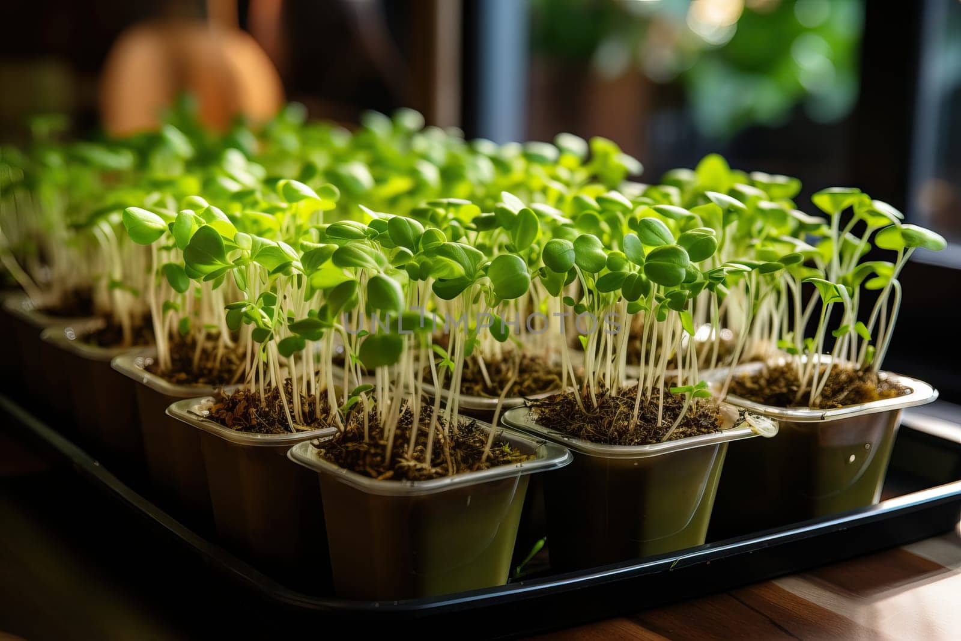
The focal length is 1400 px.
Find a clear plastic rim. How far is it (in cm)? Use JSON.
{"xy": [443, 485], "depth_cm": 33.1}
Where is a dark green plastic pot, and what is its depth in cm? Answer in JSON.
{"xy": [425, 525], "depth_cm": 33.5}
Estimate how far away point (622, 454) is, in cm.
35.7
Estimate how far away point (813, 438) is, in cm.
38.8
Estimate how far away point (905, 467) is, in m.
0.448
